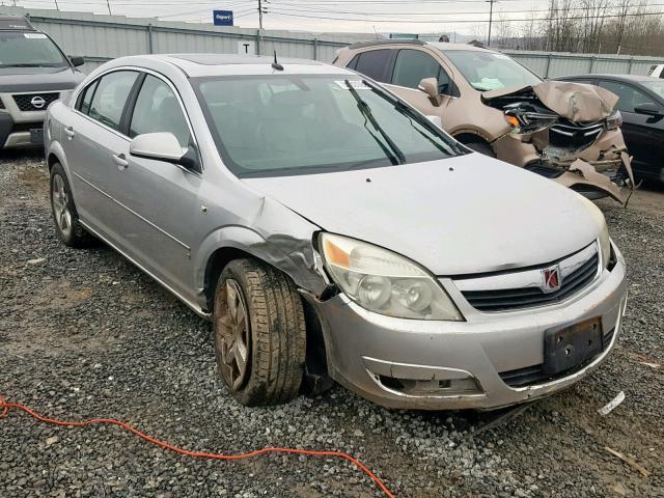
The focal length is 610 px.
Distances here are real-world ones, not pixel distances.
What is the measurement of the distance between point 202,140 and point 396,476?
1894 mm

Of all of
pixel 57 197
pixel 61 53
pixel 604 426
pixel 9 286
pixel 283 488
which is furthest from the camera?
pixel 61 53

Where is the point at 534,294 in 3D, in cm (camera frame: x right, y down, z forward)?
(82, 18, 249)

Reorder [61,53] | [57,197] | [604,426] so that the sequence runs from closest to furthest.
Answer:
[604,426]
[57,197]
[61,53]

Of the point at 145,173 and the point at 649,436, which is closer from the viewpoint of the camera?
the point at 649,436

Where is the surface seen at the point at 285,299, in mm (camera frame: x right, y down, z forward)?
(-201, 219, 2672)

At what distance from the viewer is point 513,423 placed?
2.84 meters

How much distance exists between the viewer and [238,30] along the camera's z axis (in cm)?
1902

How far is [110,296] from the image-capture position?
427 centimetres

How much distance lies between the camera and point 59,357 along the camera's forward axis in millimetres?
3395

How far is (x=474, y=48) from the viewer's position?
7.72 meters

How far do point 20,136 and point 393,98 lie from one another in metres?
6.81

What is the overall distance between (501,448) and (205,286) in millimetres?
1629

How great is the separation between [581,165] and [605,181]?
0.89 ft

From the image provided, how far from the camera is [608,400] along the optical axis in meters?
3.06

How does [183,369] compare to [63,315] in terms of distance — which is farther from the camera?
[63,315]

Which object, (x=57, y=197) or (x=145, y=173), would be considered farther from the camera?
(x=57, y=197)

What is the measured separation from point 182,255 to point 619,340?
2631 millimetres

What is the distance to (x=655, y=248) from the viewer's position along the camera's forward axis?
5691 mm

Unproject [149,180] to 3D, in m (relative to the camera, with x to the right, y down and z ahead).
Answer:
(-1.05, -0.40, 3.53)

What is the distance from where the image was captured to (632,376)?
130 inches

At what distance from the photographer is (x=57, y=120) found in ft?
16.5

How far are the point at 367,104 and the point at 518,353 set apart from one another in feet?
6.84
